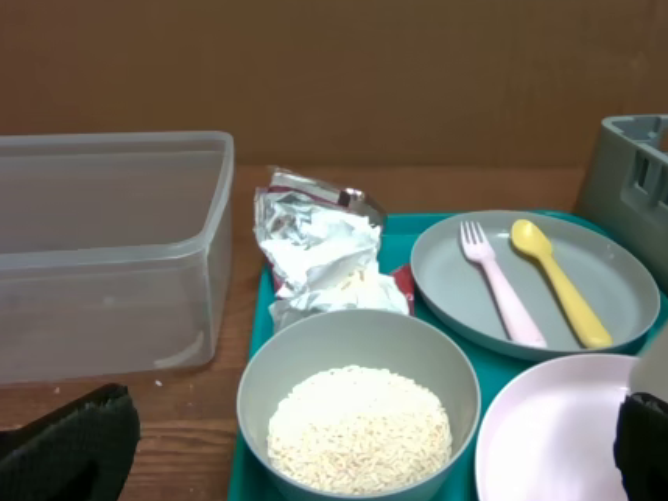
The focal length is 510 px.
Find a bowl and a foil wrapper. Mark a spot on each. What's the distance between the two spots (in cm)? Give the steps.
Bowl: at (365, 338), depth ≈ 30.3 cm
Foil wrapper: at (319, 221), depth ≈ 38.8 cm
Gap in the image plane ≈ 8.1 cm
Depth gap = 38.8 - 30.3 = 8.5 cm
Total distance = sqrt(gap in the image plane^2 + depth gap^2) = sqrt(8.1^2 + 8.5^2) = 11.7 cm
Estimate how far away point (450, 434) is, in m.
0.263
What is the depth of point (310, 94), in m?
0.583
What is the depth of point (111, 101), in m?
0.584
